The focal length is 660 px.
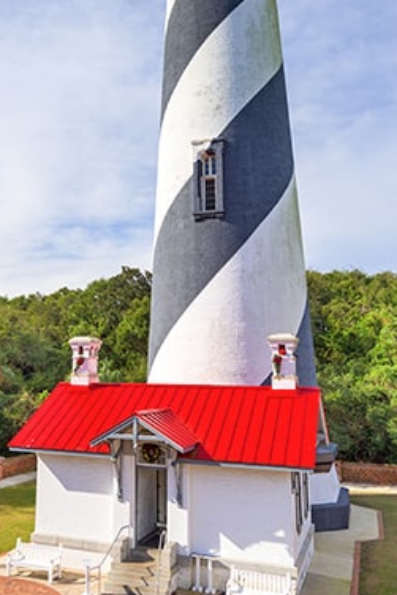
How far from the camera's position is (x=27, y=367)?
34.1 meters

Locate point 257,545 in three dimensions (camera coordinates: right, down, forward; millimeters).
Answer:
(1161, 5181, 14414)

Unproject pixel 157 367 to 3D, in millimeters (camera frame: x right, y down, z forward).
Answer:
(-1199, 1962, 18573)

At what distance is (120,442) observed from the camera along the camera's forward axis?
14940 mm

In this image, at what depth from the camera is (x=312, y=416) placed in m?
14.9

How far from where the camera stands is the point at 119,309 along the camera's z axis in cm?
4232

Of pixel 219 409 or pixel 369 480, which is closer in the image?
pixel 219 409

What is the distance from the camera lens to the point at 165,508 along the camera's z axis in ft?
55.1

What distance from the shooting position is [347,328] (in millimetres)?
40045

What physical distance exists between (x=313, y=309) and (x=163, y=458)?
101 ft

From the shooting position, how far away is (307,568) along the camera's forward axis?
1626 centimetres

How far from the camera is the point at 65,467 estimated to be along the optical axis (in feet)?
51.3

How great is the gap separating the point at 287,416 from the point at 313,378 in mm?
5095

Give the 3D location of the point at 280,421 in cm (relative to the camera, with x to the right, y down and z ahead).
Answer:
(175, 272, 1508)

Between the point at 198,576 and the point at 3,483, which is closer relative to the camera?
the point at 198,576

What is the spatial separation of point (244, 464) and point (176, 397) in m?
2.93

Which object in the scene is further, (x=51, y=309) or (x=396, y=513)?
(x=51, y=309)

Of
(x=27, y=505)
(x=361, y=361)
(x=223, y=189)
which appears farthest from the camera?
(x=361, y=361)

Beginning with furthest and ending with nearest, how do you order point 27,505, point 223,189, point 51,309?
point 51,309
point 27,505
point 223,189

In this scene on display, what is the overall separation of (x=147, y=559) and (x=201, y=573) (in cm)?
122

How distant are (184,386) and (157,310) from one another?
2859 mm

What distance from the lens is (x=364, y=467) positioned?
97.2ft

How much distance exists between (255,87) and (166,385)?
28.5ft
